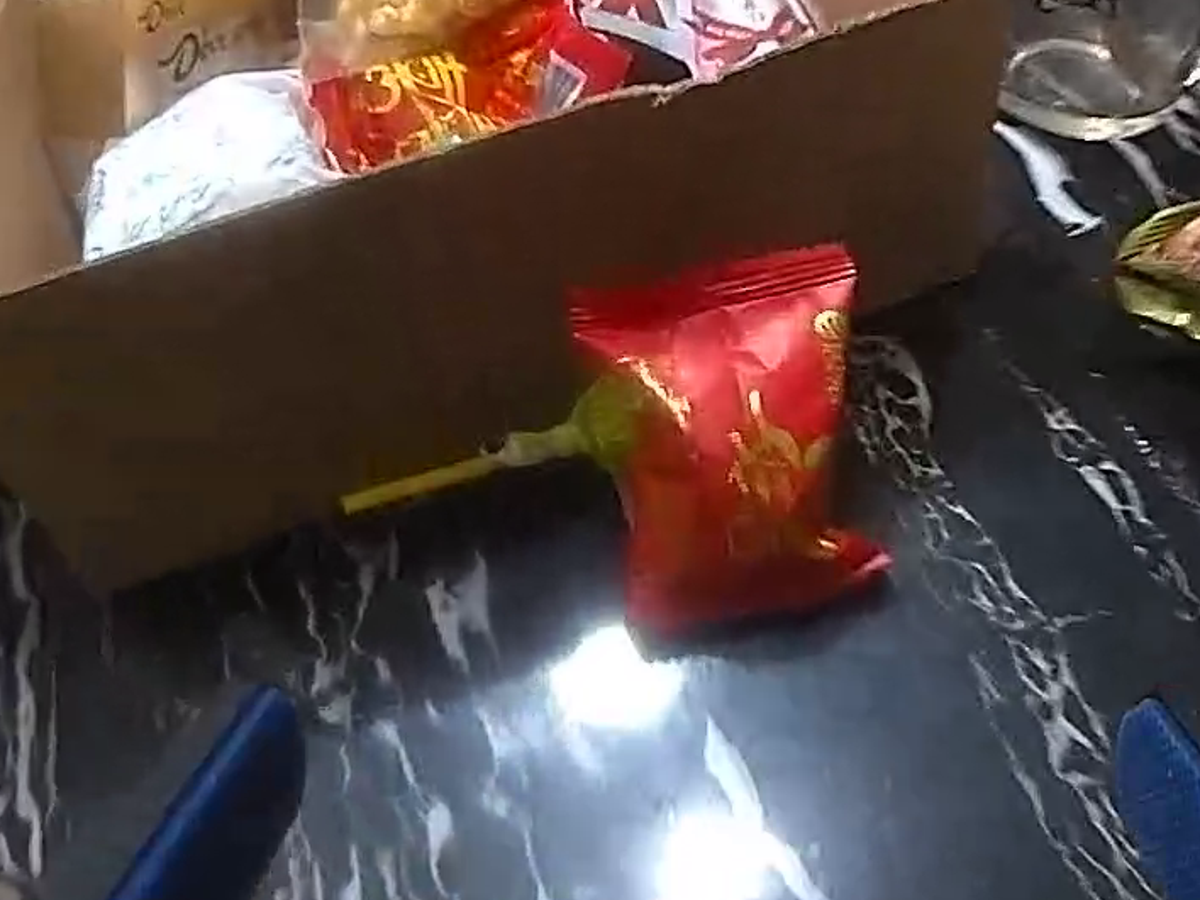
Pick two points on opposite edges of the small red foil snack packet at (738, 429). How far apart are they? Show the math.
True size ≈ 6.6 cm
Opposite edges: (707, 267), (773, 612)
Size in pixels = sqrt((773 - 707)^2 + (612 - 267)^2) = 351 px
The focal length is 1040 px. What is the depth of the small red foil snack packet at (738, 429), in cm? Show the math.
Distance from the camera = focal length * true size / size in pixels = 1040 * 6.6 / 351 = 19.6 cm
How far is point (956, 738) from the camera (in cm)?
18.2
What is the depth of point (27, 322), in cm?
15.2
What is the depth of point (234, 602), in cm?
20.8
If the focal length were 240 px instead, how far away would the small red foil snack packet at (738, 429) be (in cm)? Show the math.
Distance from the camera = focal length * true size / size in pixels = 240 * 6.6 / 351 = 4.5 cm
